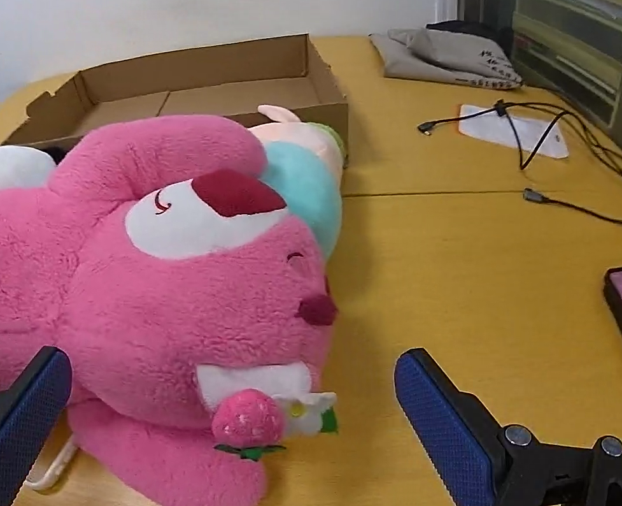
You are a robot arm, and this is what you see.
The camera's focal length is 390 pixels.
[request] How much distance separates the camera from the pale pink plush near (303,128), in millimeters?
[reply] Maybe 316 millimeters.
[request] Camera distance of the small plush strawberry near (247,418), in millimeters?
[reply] Looks like 126 millimeters.
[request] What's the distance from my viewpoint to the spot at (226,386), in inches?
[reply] Its depth is about 5.6 inches.
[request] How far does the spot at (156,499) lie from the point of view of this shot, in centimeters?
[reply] Estimated at 16.5 centimeters.
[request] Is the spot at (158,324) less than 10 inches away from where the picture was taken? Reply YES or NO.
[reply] YES
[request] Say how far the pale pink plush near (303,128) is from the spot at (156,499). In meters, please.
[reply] 0.289 meters or so.
